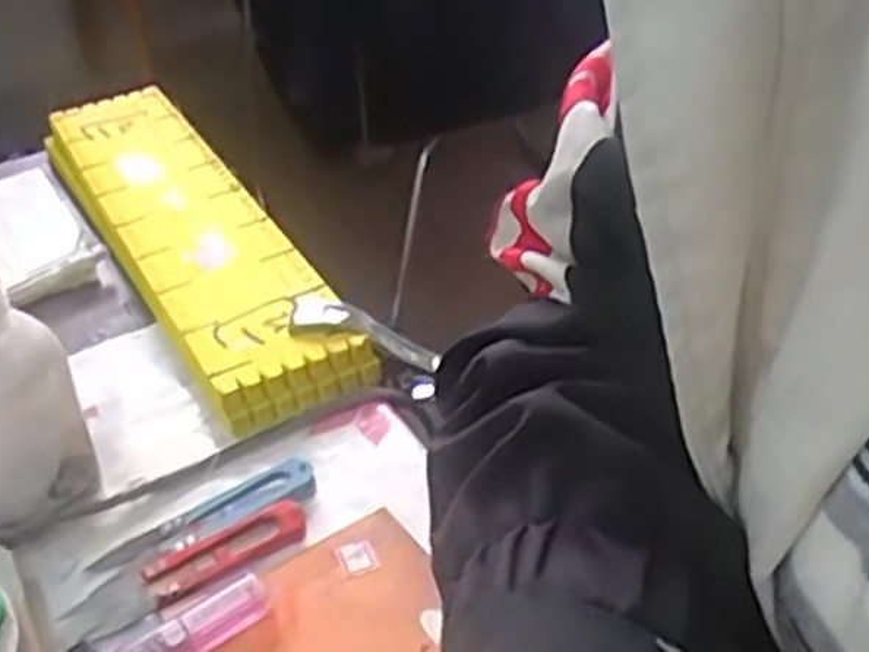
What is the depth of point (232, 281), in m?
0.60
